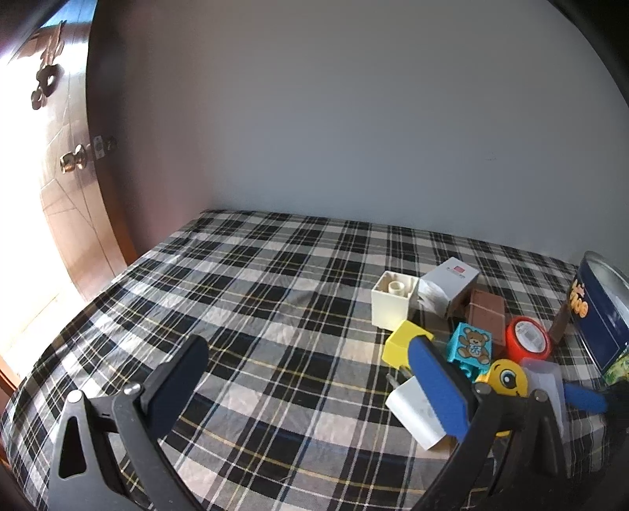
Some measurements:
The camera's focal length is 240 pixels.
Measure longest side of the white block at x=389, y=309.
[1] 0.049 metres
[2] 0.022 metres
1

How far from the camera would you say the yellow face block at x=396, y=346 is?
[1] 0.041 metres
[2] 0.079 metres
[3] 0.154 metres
3

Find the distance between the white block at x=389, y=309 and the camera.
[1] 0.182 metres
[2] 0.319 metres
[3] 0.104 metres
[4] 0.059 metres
1

